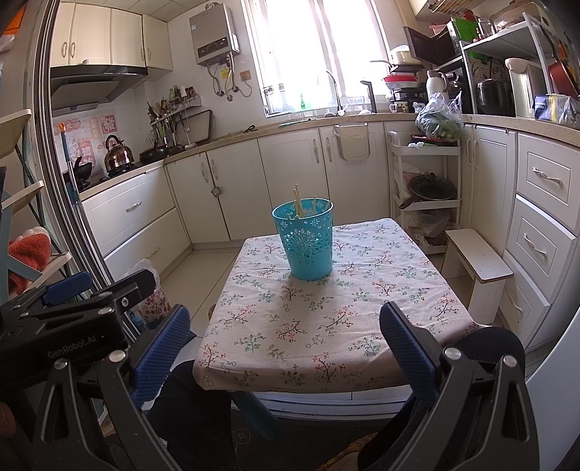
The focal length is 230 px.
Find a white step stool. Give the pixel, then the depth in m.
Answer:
(477, 268), 0.637 m

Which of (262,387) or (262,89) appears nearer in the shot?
(262,387)

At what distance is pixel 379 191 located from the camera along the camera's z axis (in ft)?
4.290

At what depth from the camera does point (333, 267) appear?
1.831 feet

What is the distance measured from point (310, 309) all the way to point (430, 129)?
3.219 feet

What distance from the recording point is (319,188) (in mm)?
1383

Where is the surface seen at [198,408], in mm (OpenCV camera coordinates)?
(-154, 295, 294)

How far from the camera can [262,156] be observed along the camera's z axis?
135.4 cm

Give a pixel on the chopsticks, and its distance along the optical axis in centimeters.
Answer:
(298,203), 54.7 centimeters

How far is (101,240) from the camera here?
95.2 cm

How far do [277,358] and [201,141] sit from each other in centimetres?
186.6

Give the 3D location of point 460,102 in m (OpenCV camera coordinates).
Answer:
(0.793, -0.623, 0.730)

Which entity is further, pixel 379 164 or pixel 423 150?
pixel 379 164

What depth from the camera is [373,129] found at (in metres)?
1.148

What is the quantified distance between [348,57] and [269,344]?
2.004m

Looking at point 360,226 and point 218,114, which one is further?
point 218,114

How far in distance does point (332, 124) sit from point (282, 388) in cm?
125.0

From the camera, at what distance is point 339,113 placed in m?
1.449

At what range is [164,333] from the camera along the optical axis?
0.082 meters
